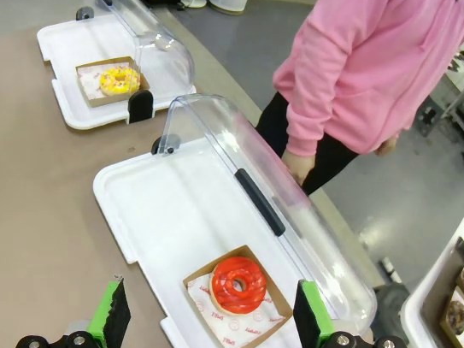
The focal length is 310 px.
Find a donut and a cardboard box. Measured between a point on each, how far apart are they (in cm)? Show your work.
Donut: at (237, 280), depth ≈ 47.6 cm
Cardboard box: at (284, 309), depth ≈ 47.5 cm
Offset across the image ≈ 9.5 cm
Depth offset = 47.6 - 47.5 = 0.1 cm
Straight-line distance = √(offset across the image² + depth offset²) = √(9.5² + 0.1²) = 9.5 cm
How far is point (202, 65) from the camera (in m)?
2.277
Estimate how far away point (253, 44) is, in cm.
265.5
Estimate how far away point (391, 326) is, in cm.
107.4
